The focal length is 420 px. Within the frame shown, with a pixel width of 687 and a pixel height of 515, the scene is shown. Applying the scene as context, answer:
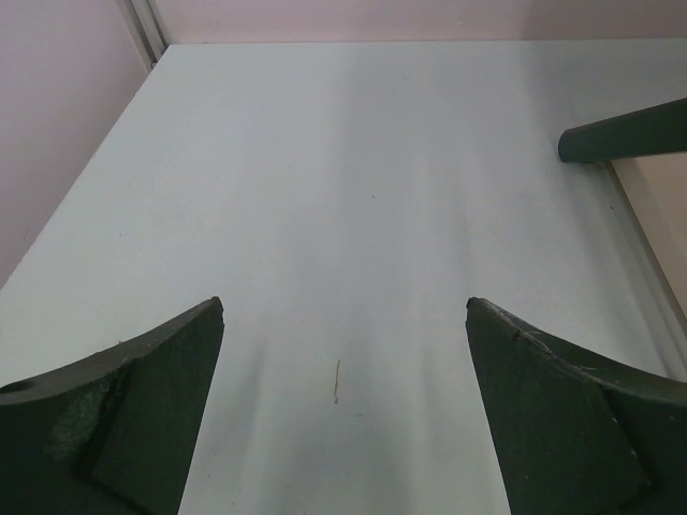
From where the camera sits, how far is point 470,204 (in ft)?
1.000

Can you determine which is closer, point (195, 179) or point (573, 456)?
point (573, 456)

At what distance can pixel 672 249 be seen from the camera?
254 mm

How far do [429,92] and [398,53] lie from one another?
8.5 cm

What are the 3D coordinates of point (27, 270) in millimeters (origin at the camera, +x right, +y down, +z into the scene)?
(-224, 5, 285)

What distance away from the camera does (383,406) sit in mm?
218

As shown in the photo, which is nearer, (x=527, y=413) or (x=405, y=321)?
(x=527, y=413)

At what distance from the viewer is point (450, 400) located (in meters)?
0.218

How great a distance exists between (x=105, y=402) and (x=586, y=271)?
10.83 inches

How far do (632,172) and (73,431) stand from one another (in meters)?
0.356

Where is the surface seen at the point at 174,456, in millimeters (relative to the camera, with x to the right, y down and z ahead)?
(-45, 51, 107)

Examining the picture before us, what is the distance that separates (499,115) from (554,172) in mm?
83

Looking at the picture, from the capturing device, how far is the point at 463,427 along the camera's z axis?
0.209m

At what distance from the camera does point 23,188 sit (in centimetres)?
33.7

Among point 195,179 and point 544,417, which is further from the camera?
point 195,179

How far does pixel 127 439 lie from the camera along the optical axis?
8.5cm

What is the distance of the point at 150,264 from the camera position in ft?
0.929
